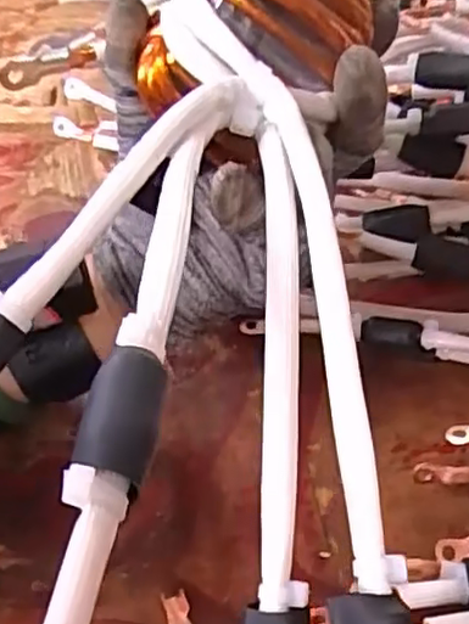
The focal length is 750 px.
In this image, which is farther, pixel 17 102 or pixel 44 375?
pixel 17 102

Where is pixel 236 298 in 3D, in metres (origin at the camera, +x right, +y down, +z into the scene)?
(0.001, -0.005, 0.306)

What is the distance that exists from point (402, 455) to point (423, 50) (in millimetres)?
201

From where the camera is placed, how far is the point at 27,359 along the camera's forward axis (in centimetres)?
30.4

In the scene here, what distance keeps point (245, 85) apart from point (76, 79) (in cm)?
33.6

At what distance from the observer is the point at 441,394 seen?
0.393 m

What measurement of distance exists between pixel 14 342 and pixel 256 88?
11.5cm

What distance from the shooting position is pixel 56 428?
0.346 m

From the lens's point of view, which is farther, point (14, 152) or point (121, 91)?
point (14, 152)

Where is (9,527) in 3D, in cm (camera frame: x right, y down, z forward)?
(-9.7, 9.2, 30.8)

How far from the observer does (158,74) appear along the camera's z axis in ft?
0.876

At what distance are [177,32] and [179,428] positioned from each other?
18.3 centimetres

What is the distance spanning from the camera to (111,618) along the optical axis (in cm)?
28.6

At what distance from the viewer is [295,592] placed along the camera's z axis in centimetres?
19.1

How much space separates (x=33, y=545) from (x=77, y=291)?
112 mm

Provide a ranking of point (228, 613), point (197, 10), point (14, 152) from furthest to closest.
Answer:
point (14, 152), point (228, 613), point (197, 10)

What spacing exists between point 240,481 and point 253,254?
4.36 inches

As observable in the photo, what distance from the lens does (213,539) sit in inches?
12.42

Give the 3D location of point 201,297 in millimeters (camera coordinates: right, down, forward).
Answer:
(-14, -6, 308)

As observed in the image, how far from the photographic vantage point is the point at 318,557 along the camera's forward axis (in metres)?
0.319

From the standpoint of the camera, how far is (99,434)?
13.9cm

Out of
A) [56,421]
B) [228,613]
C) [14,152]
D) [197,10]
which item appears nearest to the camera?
[197,10]

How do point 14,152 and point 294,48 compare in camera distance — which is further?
point 14,152
